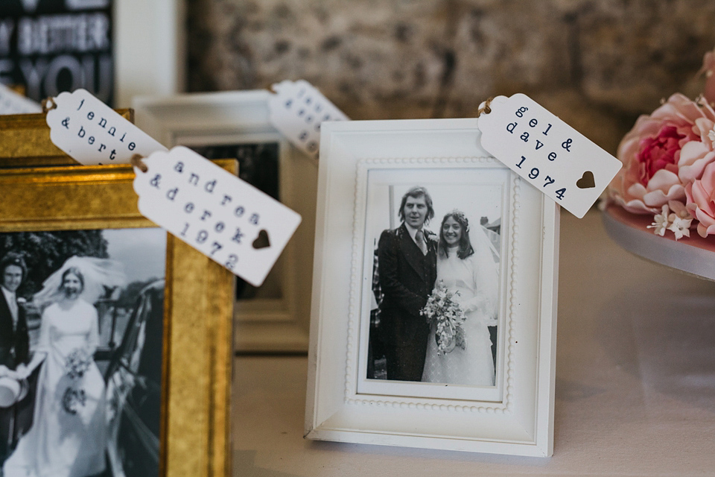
Range to the spot at pixel (631, 331)? Round it.
Answer: 58 cm.
Not the pixel distance, the real one: how far is the black and white wedding photograph at pixel (433, 277) from the spot at pixel (631, 331)? Round it.
Answer: 23 cm.
Please tell me the depth of the black and white wedding photograph at pixel (433, 277) as seen from the camera. Round it.
Answer: 46 cm.
